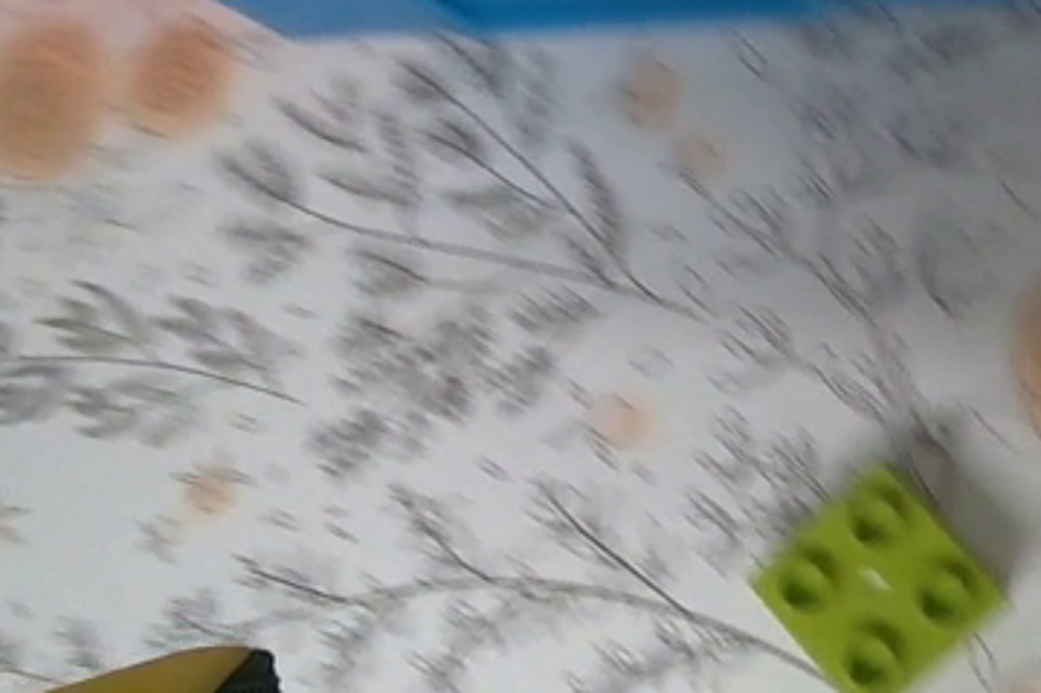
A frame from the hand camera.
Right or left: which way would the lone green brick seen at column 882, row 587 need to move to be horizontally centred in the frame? left
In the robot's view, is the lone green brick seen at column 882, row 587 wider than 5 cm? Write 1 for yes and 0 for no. 0
